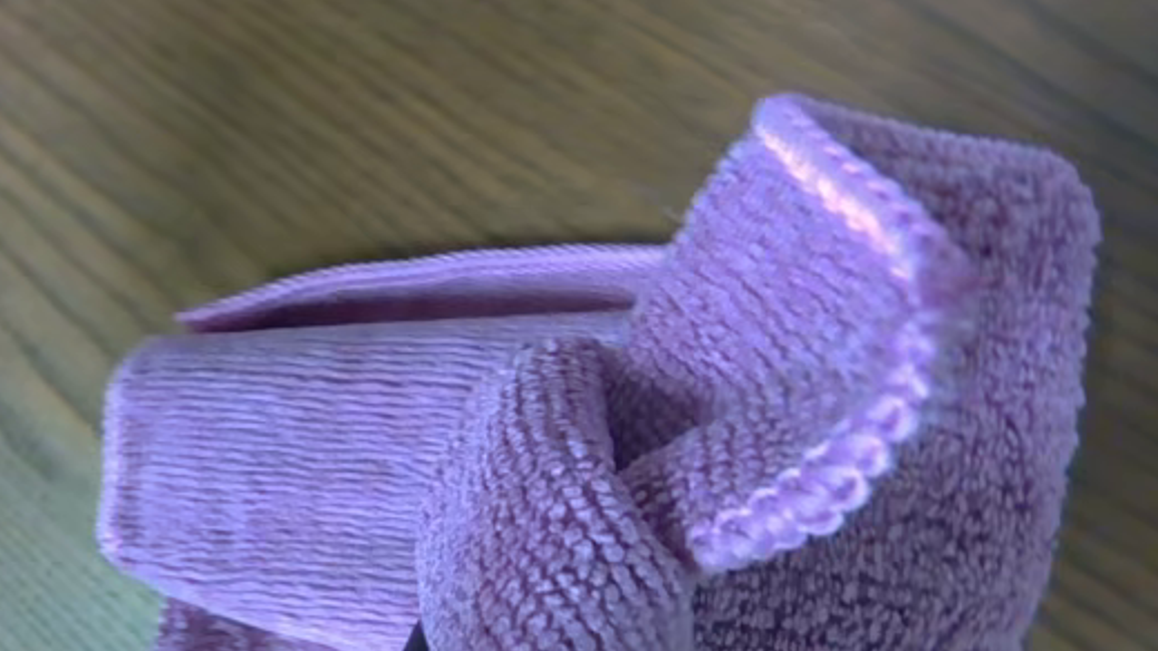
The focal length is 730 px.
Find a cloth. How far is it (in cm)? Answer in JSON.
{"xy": [681, 460], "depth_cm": 7.7}
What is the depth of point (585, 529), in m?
0.070
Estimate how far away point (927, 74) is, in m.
0.144
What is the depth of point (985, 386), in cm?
9.1
